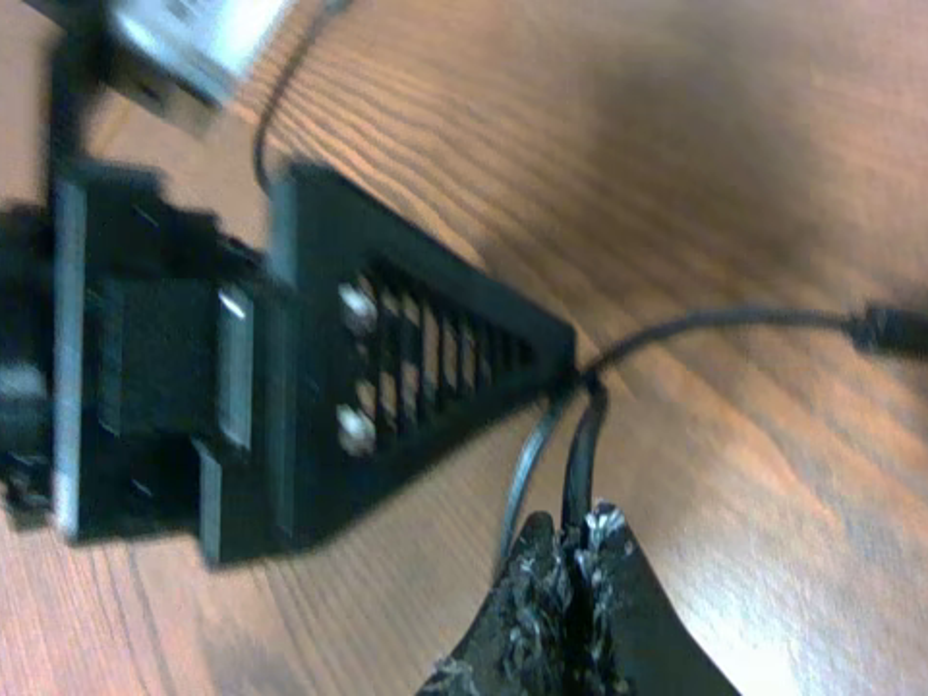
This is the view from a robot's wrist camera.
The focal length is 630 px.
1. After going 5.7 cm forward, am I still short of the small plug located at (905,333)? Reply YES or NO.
YES
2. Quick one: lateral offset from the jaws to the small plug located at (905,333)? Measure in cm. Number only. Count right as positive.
10.7
